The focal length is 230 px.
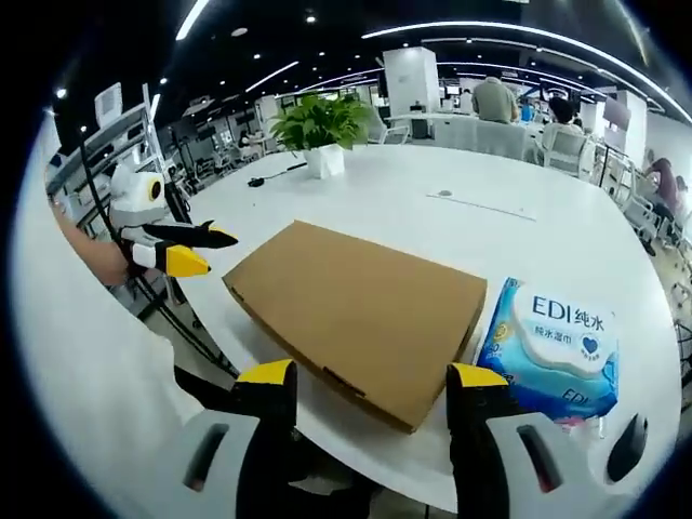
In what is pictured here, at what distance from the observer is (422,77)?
3.524 metres

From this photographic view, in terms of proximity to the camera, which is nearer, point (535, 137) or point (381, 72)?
point (535, 137)

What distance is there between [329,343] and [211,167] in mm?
6186

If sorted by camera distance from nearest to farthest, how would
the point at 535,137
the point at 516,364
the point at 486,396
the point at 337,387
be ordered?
1. the point at 486,396
2. the point at 516,364
3. the point at 337,387
4. the point at 535,137

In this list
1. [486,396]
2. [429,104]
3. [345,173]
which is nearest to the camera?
[486,396]

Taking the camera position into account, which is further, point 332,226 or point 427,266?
point 332,226

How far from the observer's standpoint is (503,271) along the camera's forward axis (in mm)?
330

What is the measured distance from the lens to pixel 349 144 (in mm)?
717

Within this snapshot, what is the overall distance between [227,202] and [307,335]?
940mm

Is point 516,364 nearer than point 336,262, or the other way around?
point 516,364

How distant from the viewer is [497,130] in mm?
921

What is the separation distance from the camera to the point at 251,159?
4.608 metres

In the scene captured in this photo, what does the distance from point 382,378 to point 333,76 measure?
23.446ft

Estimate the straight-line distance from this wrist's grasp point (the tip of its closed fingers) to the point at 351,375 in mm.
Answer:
47

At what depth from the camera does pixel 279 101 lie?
4.932 meters

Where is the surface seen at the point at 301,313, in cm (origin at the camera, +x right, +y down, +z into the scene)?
(-6.0, 4.6, 21.3)

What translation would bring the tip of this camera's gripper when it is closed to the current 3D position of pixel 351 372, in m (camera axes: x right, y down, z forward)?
(-0.020, 0.027, 0.034)

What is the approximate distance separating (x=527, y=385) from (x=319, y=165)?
84.3 centimetres

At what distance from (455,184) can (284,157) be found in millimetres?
1250

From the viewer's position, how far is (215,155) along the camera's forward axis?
4.498 meters

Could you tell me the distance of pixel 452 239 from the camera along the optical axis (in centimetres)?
41.7

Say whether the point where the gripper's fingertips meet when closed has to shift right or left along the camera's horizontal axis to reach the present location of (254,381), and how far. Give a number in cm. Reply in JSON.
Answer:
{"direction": "left", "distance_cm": 6.0}

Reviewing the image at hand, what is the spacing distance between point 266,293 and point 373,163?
2.608 feet

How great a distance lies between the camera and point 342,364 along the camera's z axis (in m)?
0.167

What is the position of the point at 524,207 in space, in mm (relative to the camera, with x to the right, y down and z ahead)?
(428, -154, 478)

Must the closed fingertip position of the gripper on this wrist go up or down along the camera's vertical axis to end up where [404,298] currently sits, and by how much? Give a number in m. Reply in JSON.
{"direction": "up", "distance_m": 0.024}

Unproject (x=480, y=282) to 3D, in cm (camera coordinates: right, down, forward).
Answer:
(11.7, 1.7, 20.5)
